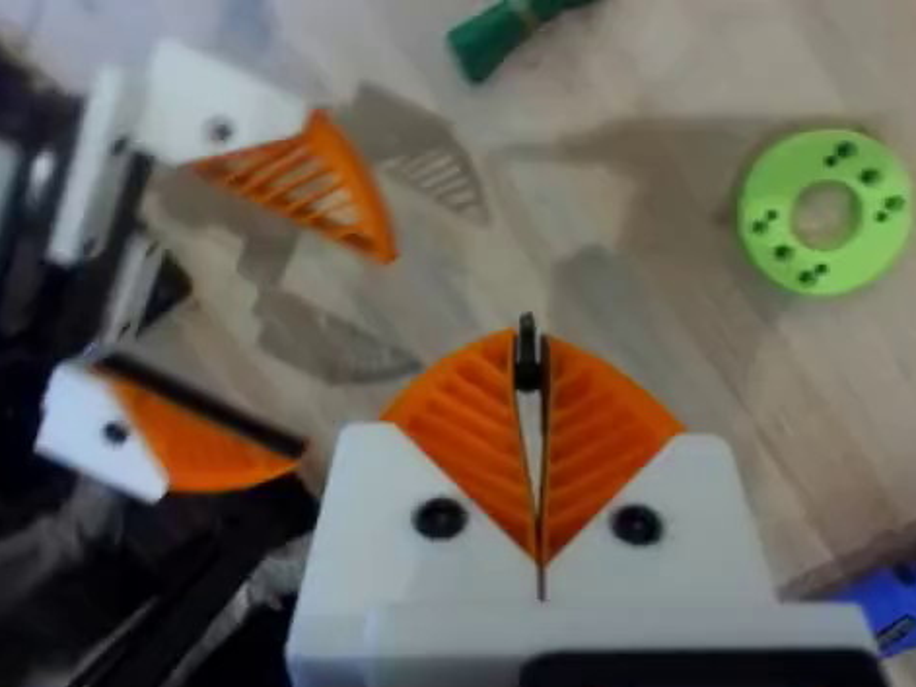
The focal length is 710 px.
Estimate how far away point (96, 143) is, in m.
0.230
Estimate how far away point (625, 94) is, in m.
0.392
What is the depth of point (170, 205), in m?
0.439
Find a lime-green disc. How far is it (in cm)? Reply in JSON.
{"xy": [819, 156], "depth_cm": 37.1}
